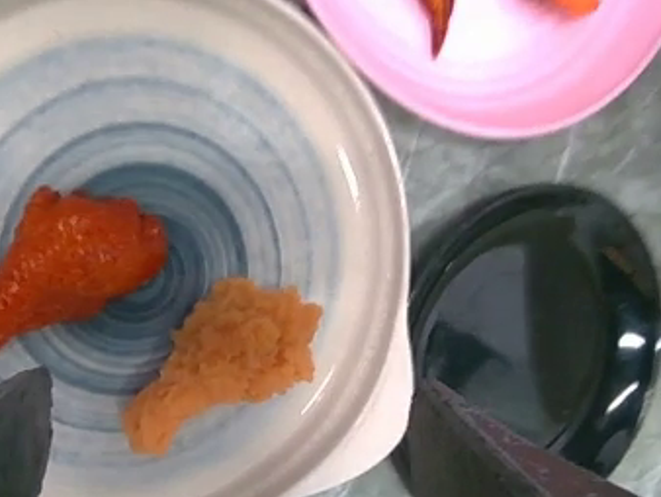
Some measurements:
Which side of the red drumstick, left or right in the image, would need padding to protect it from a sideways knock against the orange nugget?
right
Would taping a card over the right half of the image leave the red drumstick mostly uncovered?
yes
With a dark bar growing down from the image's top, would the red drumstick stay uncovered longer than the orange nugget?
no
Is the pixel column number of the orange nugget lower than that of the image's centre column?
yes
